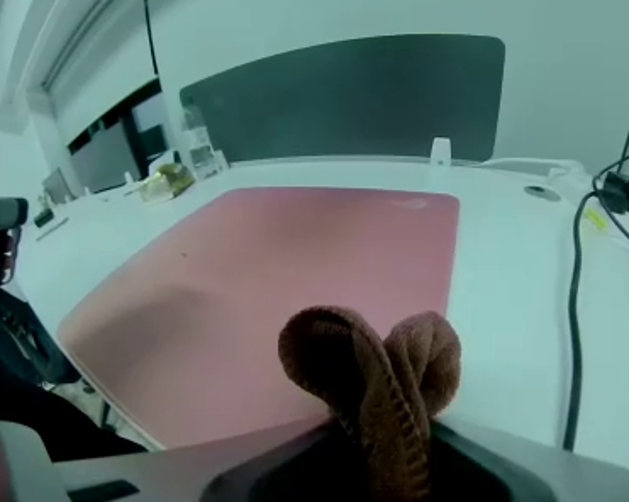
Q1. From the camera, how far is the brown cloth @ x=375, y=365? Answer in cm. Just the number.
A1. 8.1

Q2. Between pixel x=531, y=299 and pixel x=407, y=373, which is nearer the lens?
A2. pixel x=407, y=373

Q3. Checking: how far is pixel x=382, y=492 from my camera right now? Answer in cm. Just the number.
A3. 6.6

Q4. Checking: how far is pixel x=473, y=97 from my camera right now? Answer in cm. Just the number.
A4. 38.9

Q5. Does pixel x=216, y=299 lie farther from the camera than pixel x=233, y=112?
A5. no

